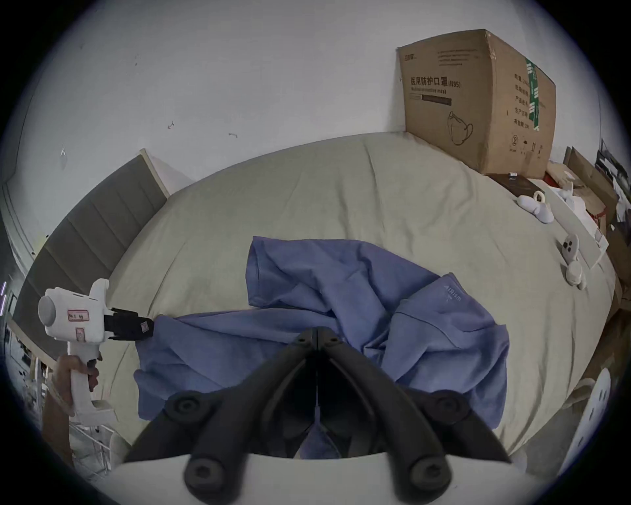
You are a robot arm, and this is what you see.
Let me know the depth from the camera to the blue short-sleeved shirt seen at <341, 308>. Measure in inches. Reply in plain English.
Around 8.1 inches.
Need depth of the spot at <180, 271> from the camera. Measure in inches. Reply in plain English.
About 13.9 inches.
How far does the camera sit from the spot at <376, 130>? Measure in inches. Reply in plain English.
32.5 inches from the camera.
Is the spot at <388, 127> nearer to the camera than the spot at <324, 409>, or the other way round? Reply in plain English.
The spot at <324, 409> is closer to the camera.
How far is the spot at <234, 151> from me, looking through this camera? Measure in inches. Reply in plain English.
Somewhere near 33.6 inches.
